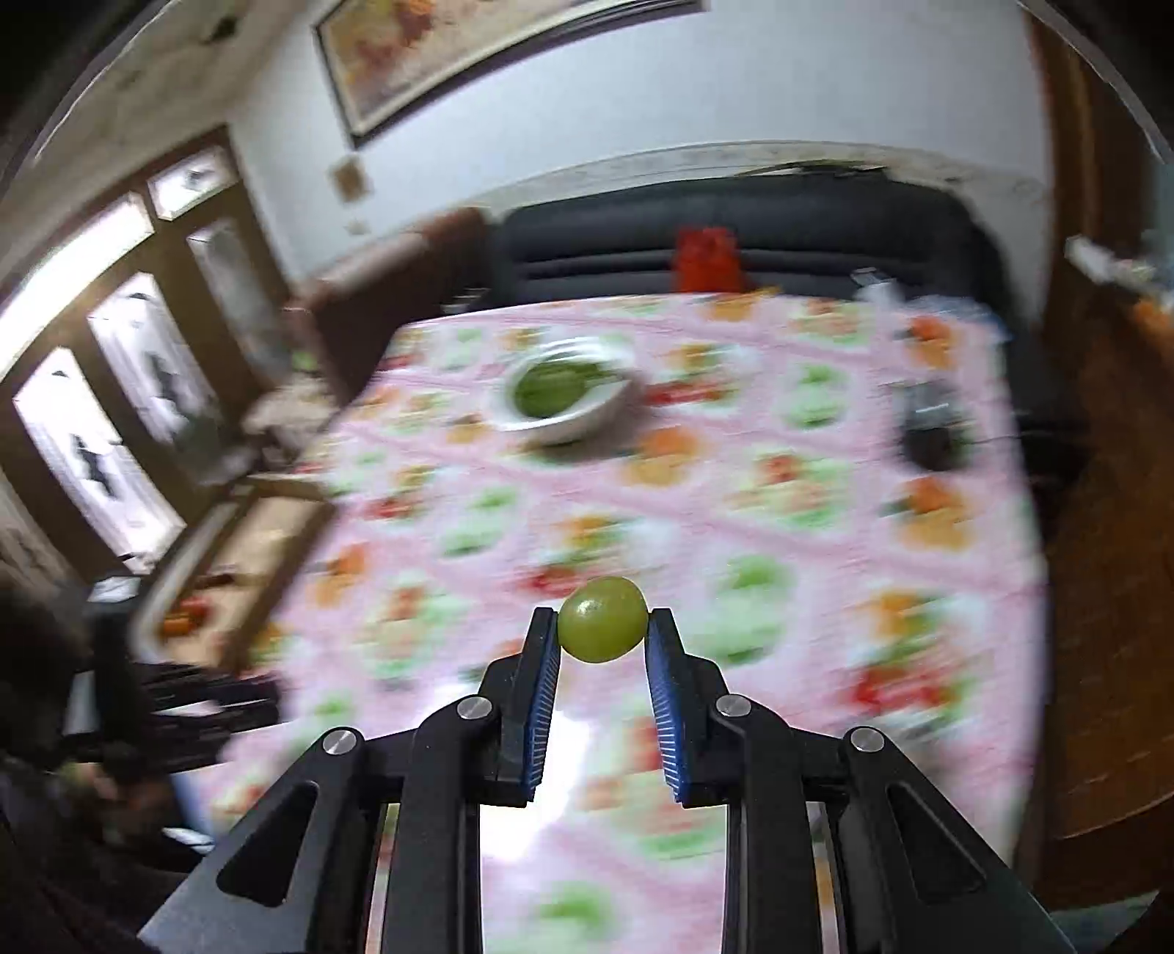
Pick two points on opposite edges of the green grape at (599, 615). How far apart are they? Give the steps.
Physical span ≈ 2.1 cm
Edge pixels: (588, 582), (614, 659)
Apparent span = √((614 - 588)² + (659 - 582)²) = 81 px
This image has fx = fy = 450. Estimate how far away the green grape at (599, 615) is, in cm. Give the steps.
Depth = focal length · physical span / apparent span = 450 · 2.1 / 81 = 11.7 cm
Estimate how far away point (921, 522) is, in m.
0.280
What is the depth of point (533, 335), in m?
0.575
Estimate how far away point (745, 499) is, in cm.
35.0
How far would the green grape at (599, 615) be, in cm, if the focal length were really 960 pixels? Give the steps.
Depth = focal length · physical span / apparent span = 960 · 2.1 / 81 = 24.9 cm
